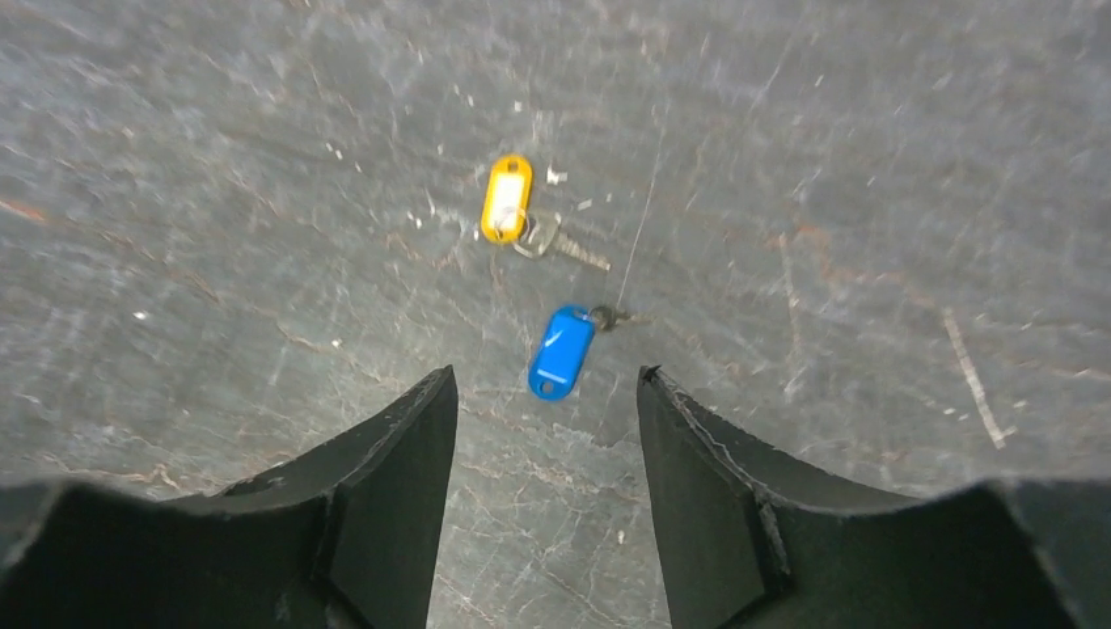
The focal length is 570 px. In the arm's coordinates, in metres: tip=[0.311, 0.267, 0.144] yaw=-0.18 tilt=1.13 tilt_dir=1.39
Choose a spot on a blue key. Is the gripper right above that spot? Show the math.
Blue key: at (561, 354)
Spot straight below the gripper: (553, 414)
Error right in the image ≈ 0.005 m
Error up in the image ≈ 0.029 m
Image right, in the arm's axes = (cos(yaw), sin(yaw)) = (cos(-0.18), sin(-0.18)) = (0.984, -0.179)
Image up, in the arm's axes = (-sin(yaw), cos(yaw)) = (0.179, 0.984)
Move = error right · image right + error up · image up = 0.005 · (0.984, -0.179) + 0.029 · (0.179, 0.984) = (0.010, 0.028) m
Goal = tip + move = (0.311, 0.267) + (0.010, 0.028) = (0.321, 0.295) m
Distance to move = √(0.010² + 0.028²) = 0.030 m
Lined up (within 0.02 m)? 0.030 ≥ 0.02, so no
